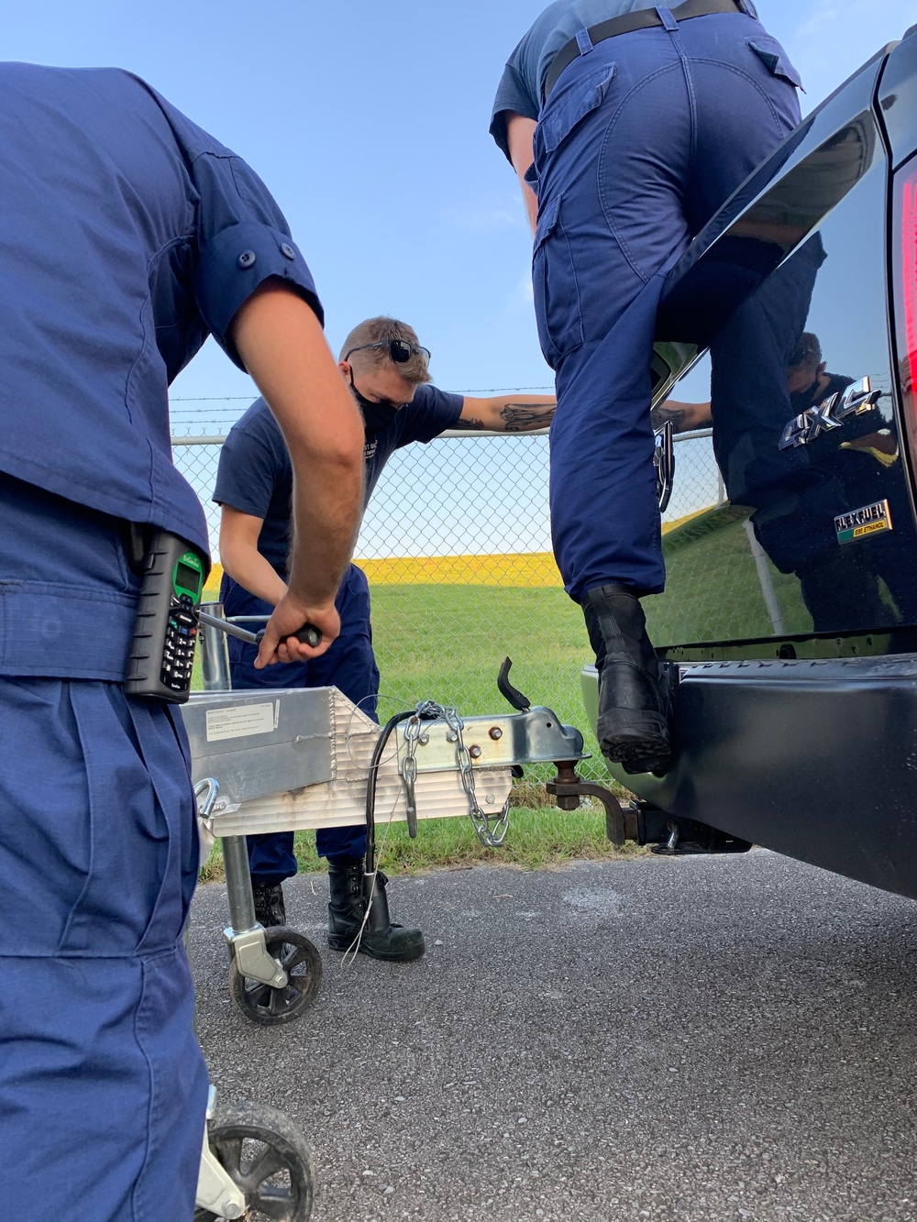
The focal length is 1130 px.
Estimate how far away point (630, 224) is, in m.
1.70
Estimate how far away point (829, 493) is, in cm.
134.0
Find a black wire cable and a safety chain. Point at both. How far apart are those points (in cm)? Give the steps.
Black wire cable: at (372, 786), depth ≈ 181.5 cm
Safety chain: at (466, 774), depth ≈ 185.5 cm
Offset across the image ≈ 15.2 cm
Depth offset = 185.5 − 181.5 = 4.0 cm
Straight-line distance = √(offset across the image² + depth offset²) = √(15.2² + 4.0²) = 15.7 cm
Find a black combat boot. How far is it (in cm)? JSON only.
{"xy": [627, 681], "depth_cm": 155.7}
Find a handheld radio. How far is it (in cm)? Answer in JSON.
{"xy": [167, 620], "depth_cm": 105.8}
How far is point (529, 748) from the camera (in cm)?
186.7
